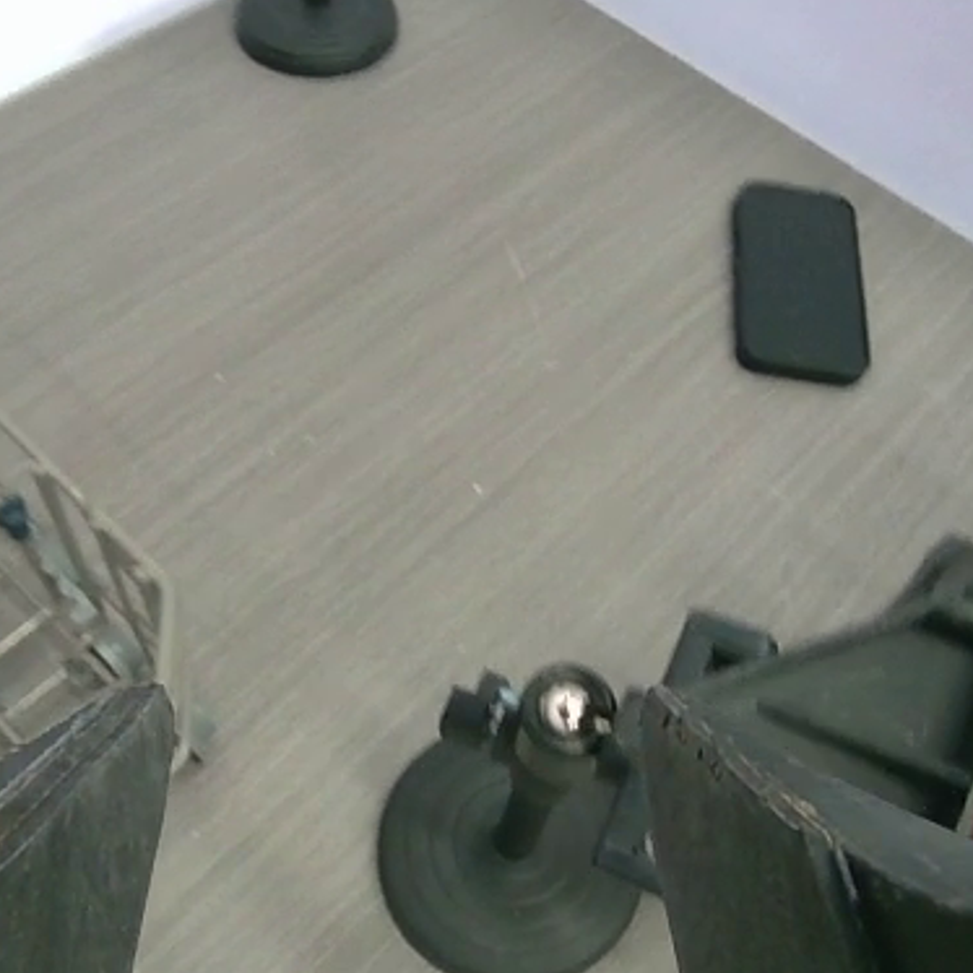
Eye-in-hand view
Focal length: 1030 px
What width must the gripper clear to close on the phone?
About 3.1 inches.
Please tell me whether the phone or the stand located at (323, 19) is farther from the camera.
The stand.
